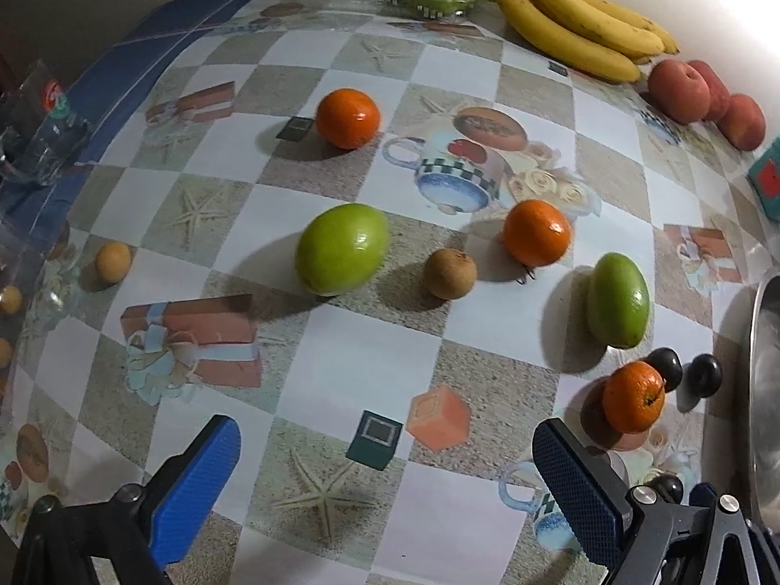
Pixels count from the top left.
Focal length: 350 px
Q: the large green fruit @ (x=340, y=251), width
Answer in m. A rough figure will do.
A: 0.05
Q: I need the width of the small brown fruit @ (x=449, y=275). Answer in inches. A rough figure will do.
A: 1
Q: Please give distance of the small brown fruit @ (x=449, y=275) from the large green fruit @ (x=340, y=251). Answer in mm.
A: 50
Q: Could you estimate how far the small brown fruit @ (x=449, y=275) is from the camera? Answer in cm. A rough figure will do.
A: 16
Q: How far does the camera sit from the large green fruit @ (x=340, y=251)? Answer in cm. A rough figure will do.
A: 15
